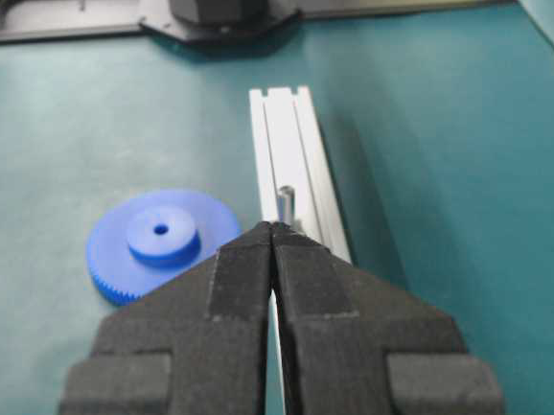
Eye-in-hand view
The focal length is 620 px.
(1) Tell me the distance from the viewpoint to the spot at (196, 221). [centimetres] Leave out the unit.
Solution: 50.1
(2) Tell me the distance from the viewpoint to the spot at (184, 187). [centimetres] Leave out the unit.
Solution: 55.4
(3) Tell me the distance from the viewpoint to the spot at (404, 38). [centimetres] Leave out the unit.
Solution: 74.0
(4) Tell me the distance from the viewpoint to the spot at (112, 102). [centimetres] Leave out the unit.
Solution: 66.4
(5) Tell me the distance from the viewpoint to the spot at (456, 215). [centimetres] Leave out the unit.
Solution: 51.2
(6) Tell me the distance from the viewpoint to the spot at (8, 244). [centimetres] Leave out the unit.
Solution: 50.9
